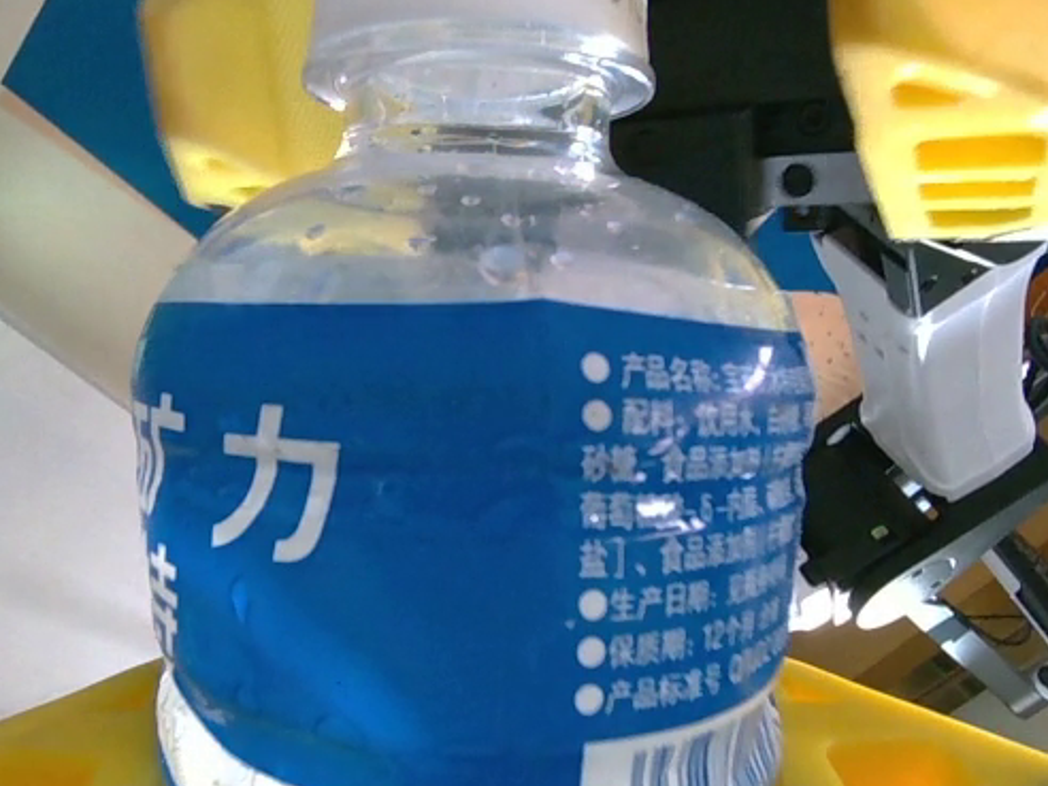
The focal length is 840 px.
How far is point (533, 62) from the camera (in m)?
0.065
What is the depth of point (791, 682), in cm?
8.2
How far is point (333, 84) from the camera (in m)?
0.068
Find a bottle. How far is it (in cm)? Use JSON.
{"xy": [473, 397], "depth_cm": 5.2}
